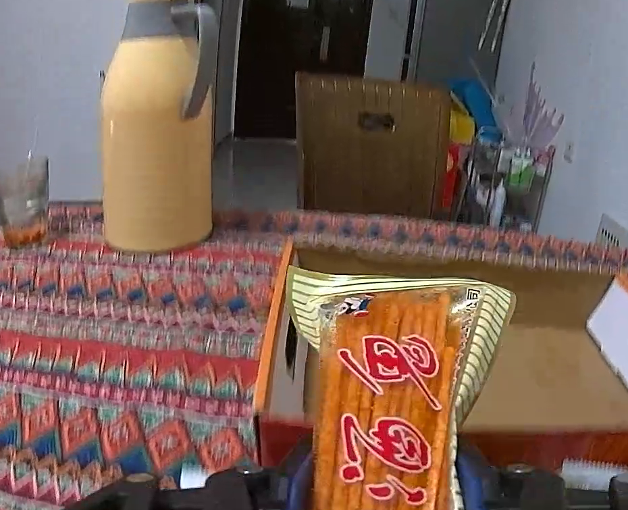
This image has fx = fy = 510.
yellow thermos jug (x, y) = (159, 129)
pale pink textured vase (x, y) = not in frame
open cardboard box pixel = (557, 372)
the surface at (356, 28) camera distance (inches) = 172.4
orange spicy-stick snack packet (x, y) = (388, 413)
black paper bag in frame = no
